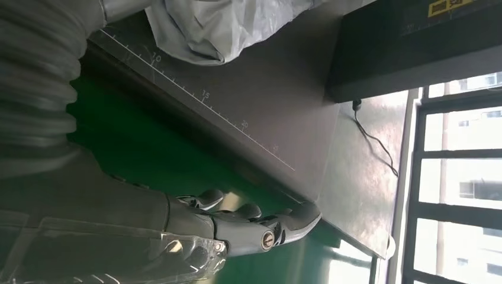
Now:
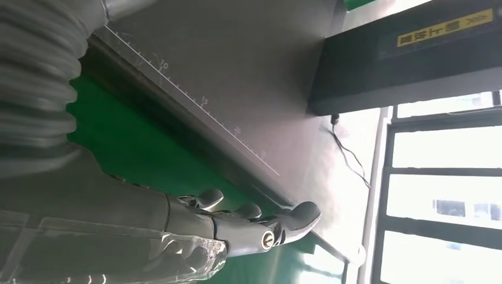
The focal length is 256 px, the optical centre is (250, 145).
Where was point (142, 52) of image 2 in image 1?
[131, 45]
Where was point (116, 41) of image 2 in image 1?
[100, 35]
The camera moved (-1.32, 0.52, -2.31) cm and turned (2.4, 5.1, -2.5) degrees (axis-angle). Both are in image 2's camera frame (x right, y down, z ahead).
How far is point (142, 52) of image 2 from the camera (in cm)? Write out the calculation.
In image 1: (131, 45)
Lens distortion: small
Corrected for the turn = (131, 45) rotated by (-2.4, -5.1, 2.5) degrees = (109, 47)
Parallax in x = 109 - 142 = -33 px
Pixels from centre = 109 - 250 = -141 px
Depth = (focal length * move right - pixels from centre * move ahead) / parallax = (256 * (-1.32) - (-141) * (-2.31)) / (-33) = (-337.92 - 325.71) / (-33) = -663.63 / (-33) = 20.1 cm
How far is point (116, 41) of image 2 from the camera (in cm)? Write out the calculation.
In image 1: (100, 35)
Lens distortion: small
Corrected for the turn = (100, 35) rotated by (-2.4, -5.1, 2.5) degrees = (76, 34)
Parallax in x = 76 - 116 = -40 px
Pixels from centre = 76 - 250 = -174 px
Depth = (focal length * move right - pixels from centre * move ahead) / parallax = (256 * (-1.32) - (-174) * (-2.31)) / (-40) = (-337.92 - 401.94) / (-40) = -739.86 / (-40) = 18.5 cm
